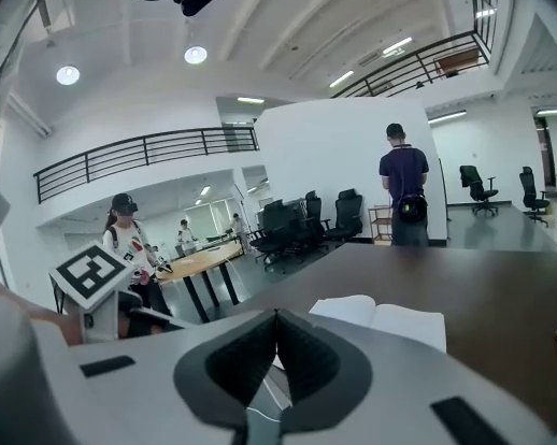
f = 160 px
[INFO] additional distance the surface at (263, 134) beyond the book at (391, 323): 4.06 m
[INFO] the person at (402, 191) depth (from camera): 1.27 m
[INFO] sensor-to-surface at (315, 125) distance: 3.08 m
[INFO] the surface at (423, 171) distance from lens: 1.18 m
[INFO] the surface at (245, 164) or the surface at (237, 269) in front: the surface at (237, 269)
